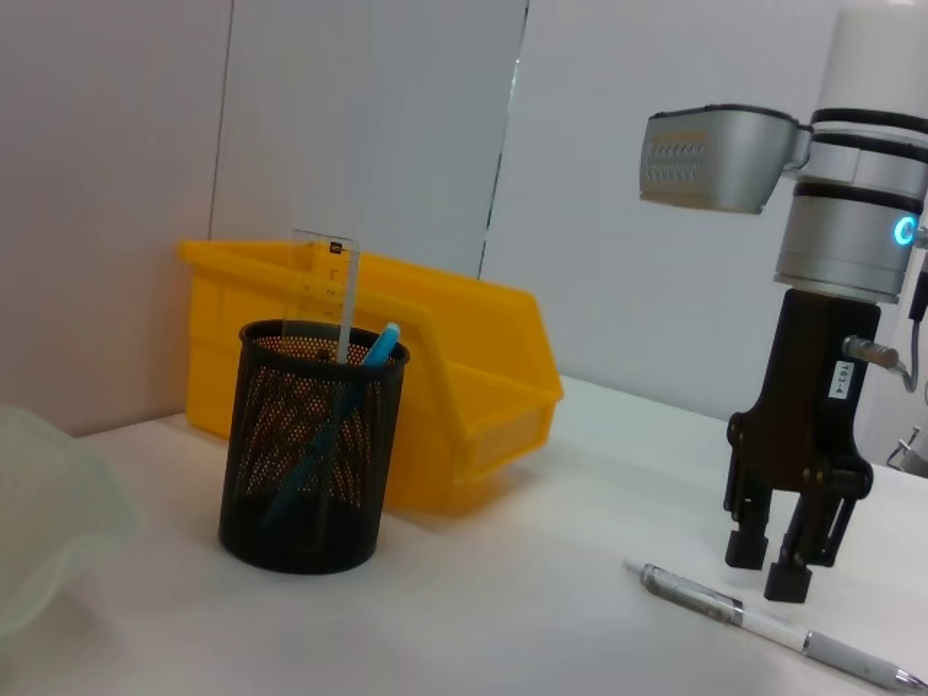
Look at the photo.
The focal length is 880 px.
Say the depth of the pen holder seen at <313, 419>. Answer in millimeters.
401 mm
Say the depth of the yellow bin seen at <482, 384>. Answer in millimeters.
596 mm
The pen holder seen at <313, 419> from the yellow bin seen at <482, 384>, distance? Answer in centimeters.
21.2 cm
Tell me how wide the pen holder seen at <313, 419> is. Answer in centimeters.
7.6 cm
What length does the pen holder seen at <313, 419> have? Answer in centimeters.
12.4 cm
